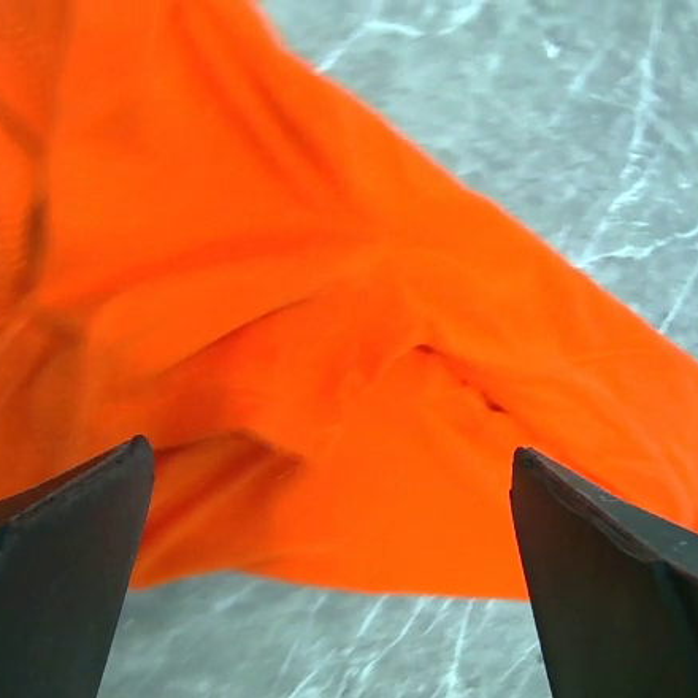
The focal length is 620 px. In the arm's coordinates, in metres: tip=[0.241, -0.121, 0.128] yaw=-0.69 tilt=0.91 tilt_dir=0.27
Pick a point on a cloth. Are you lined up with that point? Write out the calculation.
Cloth: pixel (195, 253)
Going straight down, the gripper lands at: (179, 393)
Error right in the image ≈ 0.010 m
Error up in the image ≈ 0.051 m
Image right, in the arm's axes = (cos(yaw), sin(yaw)) = (cos(-0.69), sin(-0.69)) = (0.771, -0.637)
Image up, in the arm's axes = (-sin(yaw), cos(yaw)) = (0.637, 0.771)
Move = error right × image right + error up × image up = 0.010 × (0.771, -0.637) + 0.051 × (0.637, 0.771) = (0.040, 0.033) m
Target = tip + move = (0.241, -0.121) + (0.040, 0.033) = (0.281, -0.088) m
Distance to move = √(0.040² + 0.033²) = 0.052 m
Lined up (within 0.02 m)? 0.052 ≥ 0.02, so no
